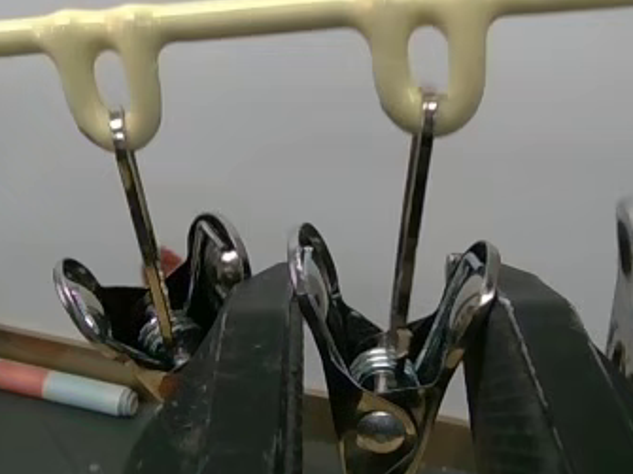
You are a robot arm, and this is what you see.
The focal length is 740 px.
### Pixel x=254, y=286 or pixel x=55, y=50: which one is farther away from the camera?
The more distant is pixel x=55, y=50.

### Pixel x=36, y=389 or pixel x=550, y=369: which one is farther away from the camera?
The more distant is pixel x=36, y=389.

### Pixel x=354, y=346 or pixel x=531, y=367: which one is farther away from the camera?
The more distant is pixel x=354, y=346.

